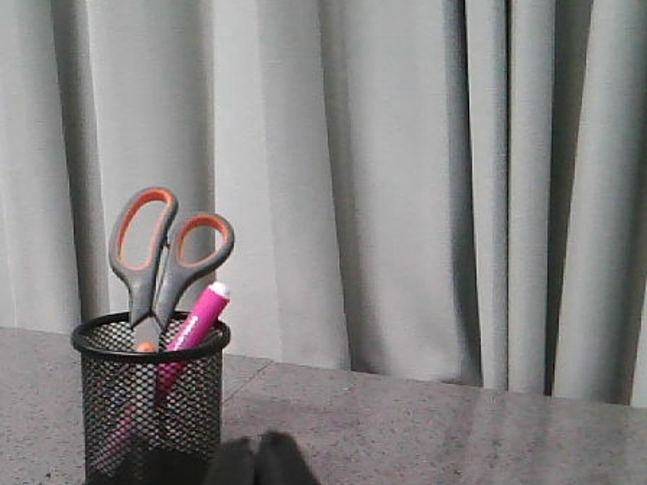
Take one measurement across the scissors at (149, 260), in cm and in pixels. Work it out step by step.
Physical span ≈ 6.0 cm
Edges: (113, 233), (185, 288)
Apparent span = √((185 − 113)² + (288 − 233)²) = 91 px
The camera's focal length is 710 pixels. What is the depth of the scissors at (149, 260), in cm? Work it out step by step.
Depth = focal length × physical span / apparent span = 710 × 6.0 / 91 = 46.8 cm
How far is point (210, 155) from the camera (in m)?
0.687
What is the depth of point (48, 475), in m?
0.436
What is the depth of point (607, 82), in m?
0.538
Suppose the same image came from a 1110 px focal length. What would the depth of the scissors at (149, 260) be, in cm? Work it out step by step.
Depth = focal length × physical span / apparent span = 1110 × 6.0 / 91 = 73.2 cm
